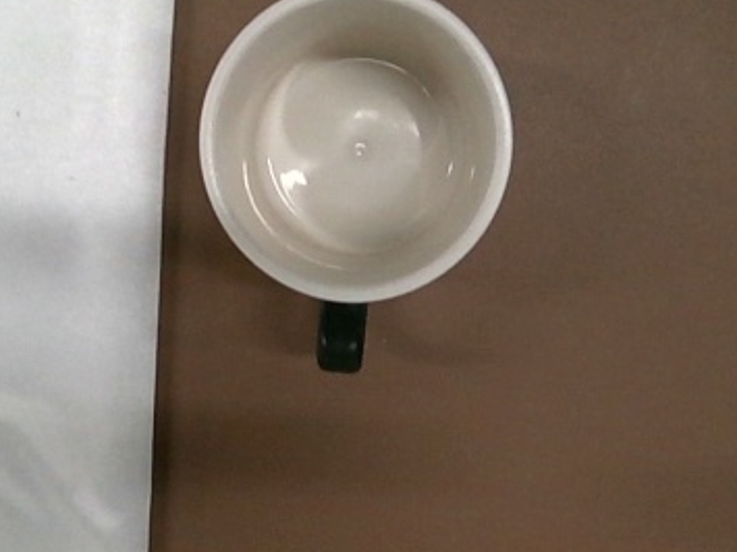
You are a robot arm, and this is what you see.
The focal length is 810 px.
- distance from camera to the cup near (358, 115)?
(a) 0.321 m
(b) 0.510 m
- a
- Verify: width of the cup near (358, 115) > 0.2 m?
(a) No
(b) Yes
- a
